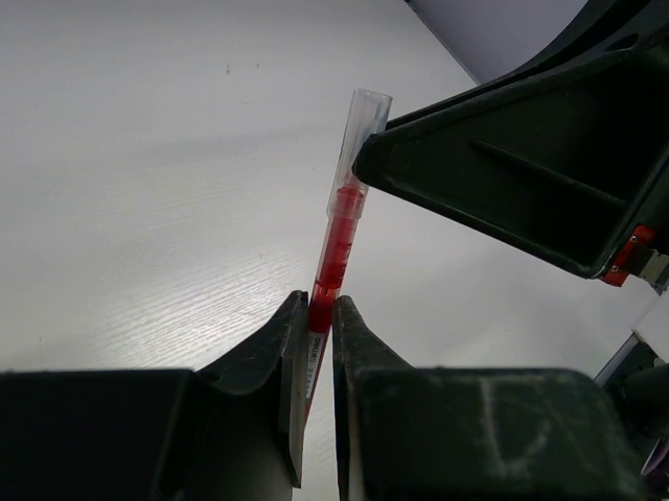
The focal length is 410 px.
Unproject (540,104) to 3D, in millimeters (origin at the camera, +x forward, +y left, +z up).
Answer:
(115, -58, 43)

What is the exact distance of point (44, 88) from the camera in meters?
0.36

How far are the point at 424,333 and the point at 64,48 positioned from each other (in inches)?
17.51

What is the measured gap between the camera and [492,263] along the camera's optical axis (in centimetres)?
48.6

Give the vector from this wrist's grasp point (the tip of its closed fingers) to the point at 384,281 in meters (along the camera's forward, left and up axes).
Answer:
(0.254, -0.052, -0.008)

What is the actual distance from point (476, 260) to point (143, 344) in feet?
1.18

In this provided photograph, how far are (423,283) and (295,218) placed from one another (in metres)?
0.15

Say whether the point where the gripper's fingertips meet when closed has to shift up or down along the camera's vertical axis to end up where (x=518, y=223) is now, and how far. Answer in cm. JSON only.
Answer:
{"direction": "up", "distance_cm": 2.6}

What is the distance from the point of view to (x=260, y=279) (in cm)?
35.0

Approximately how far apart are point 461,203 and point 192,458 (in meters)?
0.11

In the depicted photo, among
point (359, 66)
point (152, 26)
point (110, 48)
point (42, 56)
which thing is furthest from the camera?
point (359, 66)

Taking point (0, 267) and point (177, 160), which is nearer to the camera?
point (0, 267)

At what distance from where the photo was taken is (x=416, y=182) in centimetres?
12.2

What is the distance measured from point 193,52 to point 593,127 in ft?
1.53

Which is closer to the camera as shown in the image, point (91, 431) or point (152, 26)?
point (91, 431)

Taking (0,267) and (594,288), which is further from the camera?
(594,288)

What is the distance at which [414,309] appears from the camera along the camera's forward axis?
0.40 metres

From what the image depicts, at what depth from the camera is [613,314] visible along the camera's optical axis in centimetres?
53.0

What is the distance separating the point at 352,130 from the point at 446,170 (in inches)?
1.20

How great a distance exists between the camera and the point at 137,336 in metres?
0.29

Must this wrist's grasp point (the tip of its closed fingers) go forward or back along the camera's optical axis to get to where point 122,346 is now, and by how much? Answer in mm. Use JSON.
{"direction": "forward", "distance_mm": 130}

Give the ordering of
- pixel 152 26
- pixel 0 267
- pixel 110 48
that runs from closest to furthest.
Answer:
pixel 0 267 < pixel 110 48 < pixel 152 26

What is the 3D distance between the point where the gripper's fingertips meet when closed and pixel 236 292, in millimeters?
201

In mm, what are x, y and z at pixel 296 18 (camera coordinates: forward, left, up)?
(596, 60, 350)

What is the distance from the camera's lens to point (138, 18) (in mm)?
459

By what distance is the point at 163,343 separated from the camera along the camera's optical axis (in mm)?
291

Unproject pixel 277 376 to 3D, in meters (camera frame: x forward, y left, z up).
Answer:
(0.075, 0.011, -0.022)
